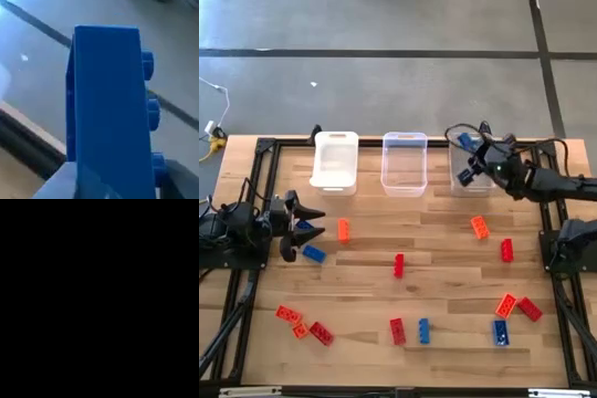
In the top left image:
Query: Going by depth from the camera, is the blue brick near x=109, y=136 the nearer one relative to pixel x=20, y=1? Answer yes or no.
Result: Yes.
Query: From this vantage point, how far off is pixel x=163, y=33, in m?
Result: 2.39 m.
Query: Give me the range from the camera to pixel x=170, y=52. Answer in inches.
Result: 88 in.
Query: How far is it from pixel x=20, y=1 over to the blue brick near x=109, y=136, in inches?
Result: 88 in.
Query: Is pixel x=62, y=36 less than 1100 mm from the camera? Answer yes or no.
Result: No.
